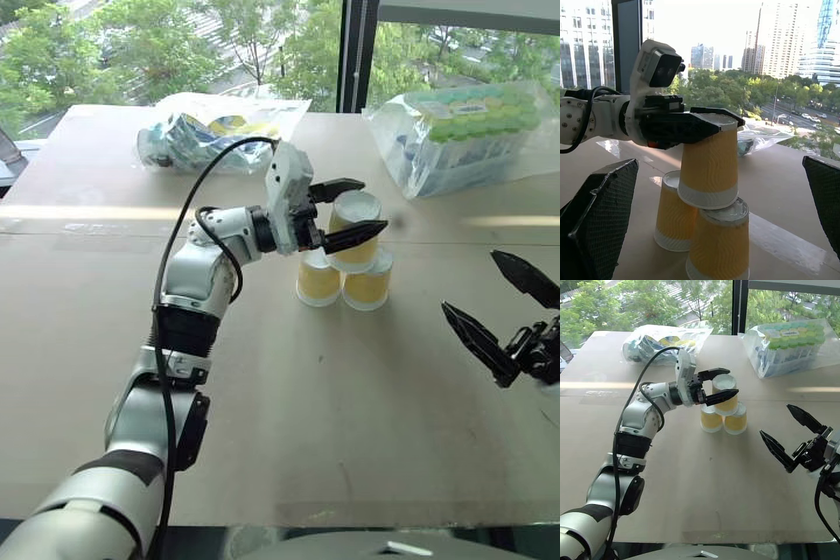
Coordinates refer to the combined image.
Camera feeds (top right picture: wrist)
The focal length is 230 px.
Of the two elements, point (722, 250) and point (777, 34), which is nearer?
point (722, 250)

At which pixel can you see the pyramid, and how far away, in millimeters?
(706, 210), 243 millimeters

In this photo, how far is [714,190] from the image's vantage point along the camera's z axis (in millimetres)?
235

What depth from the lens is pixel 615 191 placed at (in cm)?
7.8

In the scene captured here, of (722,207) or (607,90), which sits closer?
(722,207)

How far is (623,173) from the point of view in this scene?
86 mm

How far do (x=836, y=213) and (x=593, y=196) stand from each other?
0.08 metres

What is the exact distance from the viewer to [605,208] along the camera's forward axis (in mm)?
70

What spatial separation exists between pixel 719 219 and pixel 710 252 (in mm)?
36

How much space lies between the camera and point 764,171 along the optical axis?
531mm

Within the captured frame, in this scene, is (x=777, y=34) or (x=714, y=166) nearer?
(x=714, y=166)

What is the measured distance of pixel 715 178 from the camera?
0.764 ft

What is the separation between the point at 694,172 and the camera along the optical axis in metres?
0.24

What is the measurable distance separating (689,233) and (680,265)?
37mm

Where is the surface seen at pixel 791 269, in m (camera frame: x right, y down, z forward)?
(0.108, 0.153, 0.272)

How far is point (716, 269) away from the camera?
233 mm

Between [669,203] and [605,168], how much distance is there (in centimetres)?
20.8

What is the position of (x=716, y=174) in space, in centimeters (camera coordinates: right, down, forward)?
(1.7, 3.5, 23.2)
